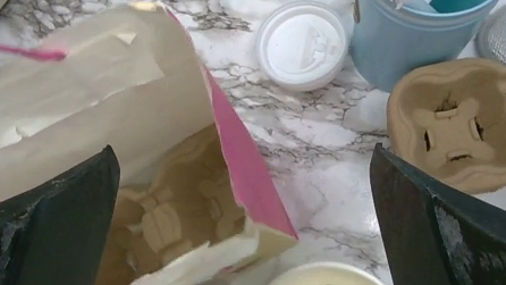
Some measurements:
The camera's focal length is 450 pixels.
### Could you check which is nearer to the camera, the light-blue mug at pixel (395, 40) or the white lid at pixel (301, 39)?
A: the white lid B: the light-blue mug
B

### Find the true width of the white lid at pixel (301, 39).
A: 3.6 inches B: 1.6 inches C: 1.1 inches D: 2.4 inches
A

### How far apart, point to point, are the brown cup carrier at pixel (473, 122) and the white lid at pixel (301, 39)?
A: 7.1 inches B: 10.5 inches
A

